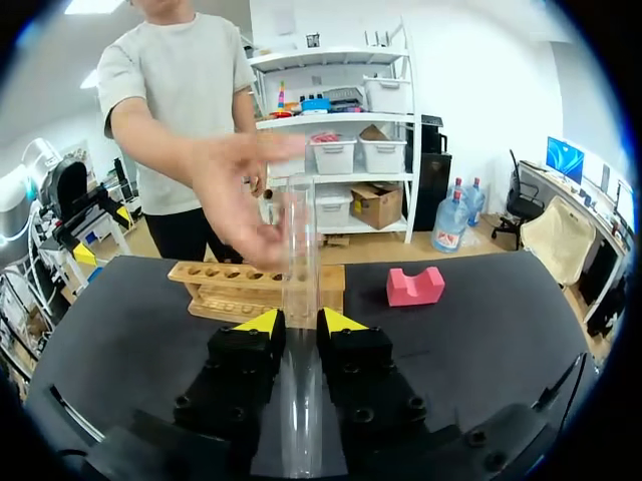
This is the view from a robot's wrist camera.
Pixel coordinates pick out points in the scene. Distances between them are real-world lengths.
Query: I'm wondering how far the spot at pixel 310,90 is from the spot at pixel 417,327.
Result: 182 cm
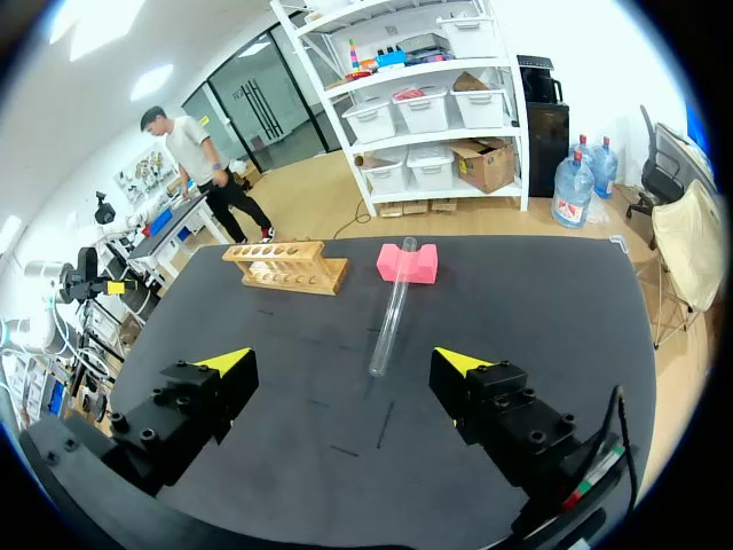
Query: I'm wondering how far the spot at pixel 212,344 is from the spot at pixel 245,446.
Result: 23 cm
